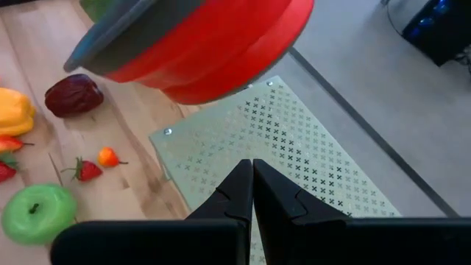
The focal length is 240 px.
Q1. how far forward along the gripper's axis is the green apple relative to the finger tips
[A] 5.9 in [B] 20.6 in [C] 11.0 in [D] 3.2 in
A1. [A]

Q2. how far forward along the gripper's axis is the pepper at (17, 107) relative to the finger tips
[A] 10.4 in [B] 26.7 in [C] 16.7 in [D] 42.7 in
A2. [A]

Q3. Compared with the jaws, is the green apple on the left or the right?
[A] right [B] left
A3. [B]

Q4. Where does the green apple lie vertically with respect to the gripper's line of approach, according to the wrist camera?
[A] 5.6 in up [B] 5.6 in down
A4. [B]

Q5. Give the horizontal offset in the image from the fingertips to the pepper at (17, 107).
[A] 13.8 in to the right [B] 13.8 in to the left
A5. [B]

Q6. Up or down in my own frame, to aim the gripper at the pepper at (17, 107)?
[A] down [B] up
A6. [A]

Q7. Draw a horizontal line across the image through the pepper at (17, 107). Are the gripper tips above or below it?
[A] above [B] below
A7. [B]

